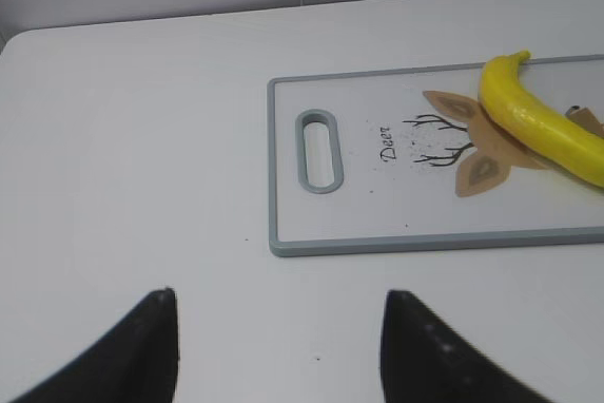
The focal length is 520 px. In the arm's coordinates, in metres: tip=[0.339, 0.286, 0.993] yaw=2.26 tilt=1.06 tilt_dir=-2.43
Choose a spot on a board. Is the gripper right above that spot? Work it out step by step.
Board: at (392, 240)
Where the gripper would land: below the picture
Error right in the picture ~ 0.087 m
Error up in the picture ~ 0.185 m
Picture right, in the arm's axes = (cos(yaw), sin(yaw)) = (cos(2.26), sin(2.26)) = (-0.636, 0.772)
Picture up, in the arm's axes = (-sin(yaw), cos(yaw)) = (-0.772, -0.636)
Move = error right * picture right + error up * picture up = 0.087 * (-0.636, 0.772) + 0.185 * (-0.772, -0.636) = (-0.198, -0.050) m
Target = tip + move = (0.339, 0.286) + (-0.198, -0.050) = (0.141, 0.236) m
Length of the move = sqrt((-0.198)**2 + (-0.050)**2) = 0.204 m
Lined up (within 0.02 m)? 0.204 >= 0.02, so no
